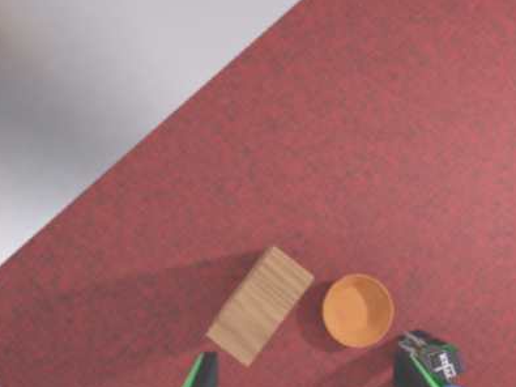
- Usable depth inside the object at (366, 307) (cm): 3
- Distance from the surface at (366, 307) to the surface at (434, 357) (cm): 13
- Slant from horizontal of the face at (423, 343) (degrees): 90
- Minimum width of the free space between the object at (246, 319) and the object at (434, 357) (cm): 21
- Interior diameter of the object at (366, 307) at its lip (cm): 11
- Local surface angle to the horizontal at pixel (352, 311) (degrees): 0
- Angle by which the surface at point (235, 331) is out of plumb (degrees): 90
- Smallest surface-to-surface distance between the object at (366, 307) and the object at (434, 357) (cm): 3
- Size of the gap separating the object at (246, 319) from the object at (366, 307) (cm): 6
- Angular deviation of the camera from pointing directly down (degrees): 10
